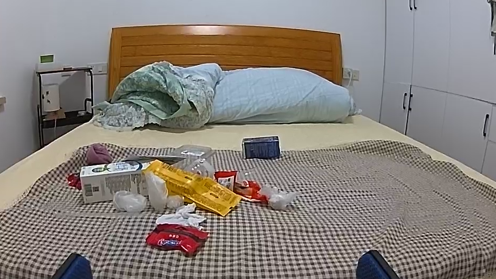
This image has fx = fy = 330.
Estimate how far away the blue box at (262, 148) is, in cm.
113.8
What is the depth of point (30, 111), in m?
2.031
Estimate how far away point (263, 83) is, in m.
1.781
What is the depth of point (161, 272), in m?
0.491
